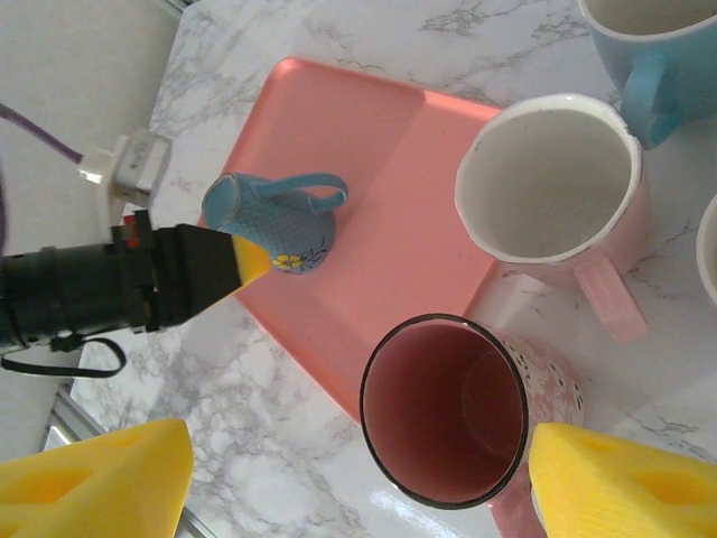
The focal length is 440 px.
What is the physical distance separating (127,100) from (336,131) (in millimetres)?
533

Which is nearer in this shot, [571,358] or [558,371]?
[558,371]

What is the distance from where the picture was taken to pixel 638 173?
0.579ft

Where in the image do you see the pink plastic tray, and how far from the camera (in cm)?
(381, 147), 41.4 cm

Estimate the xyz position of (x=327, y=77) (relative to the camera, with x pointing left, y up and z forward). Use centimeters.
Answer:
(3.4, 21.4, 48.3)

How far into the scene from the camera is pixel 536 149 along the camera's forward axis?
0.237 meters

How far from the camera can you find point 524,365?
19.4cm

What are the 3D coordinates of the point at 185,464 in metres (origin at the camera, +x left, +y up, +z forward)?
(0.036, -0.040, 0.092)

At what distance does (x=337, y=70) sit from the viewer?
1.532 feet

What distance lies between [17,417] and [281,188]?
686 mm

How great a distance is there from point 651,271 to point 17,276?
367 mm

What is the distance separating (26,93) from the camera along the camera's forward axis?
0.671m

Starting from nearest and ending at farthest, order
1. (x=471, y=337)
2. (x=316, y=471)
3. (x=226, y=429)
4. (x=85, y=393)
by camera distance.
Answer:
(x=471, y=337) < (x=316, y=471) < (x=226, y=429) < (x=85, y=393)

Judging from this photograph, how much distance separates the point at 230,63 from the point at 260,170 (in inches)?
8.83

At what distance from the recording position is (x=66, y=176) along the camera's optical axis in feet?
2.374

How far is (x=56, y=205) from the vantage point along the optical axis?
2.354ft

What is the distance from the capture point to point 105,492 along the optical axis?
64mm

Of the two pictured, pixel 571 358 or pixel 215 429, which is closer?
pixel 571 358
